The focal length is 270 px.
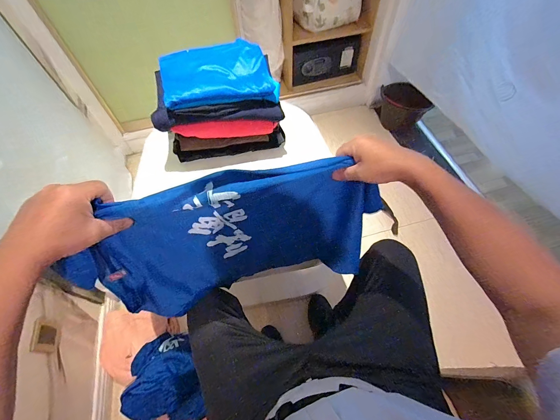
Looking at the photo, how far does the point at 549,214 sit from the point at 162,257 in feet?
4.856

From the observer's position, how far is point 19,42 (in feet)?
3.079

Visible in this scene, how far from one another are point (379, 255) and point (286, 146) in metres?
0.408

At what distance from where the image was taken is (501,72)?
94.1 cm

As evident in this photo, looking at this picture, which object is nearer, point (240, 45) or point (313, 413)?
point (313, 413)

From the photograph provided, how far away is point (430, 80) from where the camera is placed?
134.4 centimetres

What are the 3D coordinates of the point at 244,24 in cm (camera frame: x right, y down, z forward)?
(-19.1, -100.4, 144.0)

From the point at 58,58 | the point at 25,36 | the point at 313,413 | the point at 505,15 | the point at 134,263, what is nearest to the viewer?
the point at 313,413

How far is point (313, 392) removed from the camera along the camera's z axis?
0.400 metres

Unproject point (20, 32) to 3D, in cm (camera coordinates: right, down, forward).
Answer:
(-98.7, -67.6, 100.9)

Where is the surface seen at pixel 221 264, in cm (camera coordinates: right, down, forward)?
(-13.4, 12.3, 60.5)

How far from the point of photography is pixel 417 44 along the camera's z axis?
4.385ft

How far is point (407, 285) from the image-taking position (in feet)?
2.032

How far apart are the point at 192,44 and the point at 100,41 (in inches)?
15.90

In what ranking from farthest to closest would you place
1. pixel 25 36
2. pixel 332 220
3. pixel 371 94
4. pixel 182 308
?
pixel 371 94 → pixel 25 36 → pixel 182 308 → pixel 332 220

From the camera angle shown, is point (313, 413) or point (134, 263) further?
point (134, 263)

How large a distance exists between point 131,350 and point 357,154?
1.036m

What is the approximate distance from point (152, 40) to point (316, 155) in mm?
1102

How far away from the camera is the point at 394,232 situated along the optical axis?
4.139ft

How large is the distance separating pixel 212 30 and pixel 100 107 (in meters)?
0.698

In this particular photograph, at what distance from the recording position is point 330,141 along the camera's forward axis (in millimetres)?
1756

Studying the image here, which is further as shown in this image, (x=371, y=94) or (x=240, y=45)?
(x=371, y=94)

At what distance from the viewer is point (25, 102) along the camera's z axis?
87.2 cm
